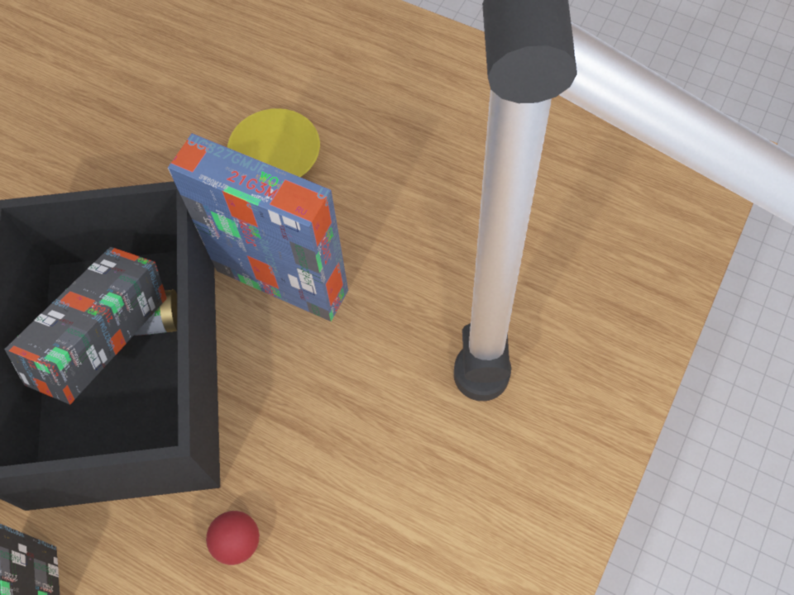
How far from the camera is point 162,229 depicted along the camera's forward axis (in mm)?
1240

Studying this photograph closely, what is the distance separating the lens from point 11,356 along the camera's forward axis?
1.058 m

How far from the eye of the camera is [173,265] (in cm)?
129.2

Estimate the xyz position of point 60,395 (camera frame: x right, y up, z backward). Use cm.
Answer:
(-41.8, -12.2, -107.1)

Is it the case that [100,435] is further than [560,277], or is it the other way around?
[560,277]

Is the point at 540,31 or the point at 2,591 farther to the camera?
the point at 2,591

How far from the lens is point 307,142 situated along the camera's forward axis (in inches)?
53.95

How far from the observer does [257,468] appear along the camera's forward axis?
3.813 ft

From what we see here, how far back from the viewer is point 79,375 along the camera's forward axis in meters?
1.078

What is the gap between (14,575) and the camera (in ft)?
3.210

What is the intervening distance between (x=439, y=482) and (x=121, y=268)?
51.0 cm

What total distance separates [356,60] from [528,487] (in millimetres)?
760

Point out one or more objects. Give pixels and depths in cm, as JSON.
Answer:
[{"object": "plate", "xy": [278, 140], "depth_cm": 138.2}]

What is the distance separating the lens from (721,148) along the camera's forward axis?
0.630m

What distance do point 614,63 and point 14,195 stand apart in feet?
3.514

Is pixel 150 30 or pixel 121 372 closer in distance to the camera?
pixel 121 372

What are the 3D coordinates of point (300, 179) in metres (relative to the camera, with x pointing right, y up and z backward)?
(-0.115, 0.140, -1.023)

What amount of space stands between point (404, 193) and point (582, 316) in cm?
33.2
